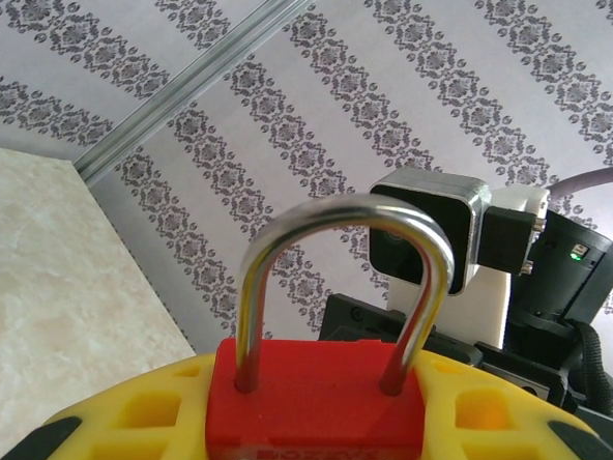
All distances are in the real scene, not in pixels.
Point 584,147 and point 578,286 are fifty-three centimetres apart.
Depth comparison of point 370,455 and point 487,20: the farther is point 487,20.
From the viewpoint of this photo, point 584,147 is sixty-three centimetres away.
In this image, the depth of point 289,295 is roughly seventy-two centimetres.
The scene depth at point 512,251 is fifteen centimetres.
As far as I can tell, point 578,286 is twenty-two centimetres from the camera.
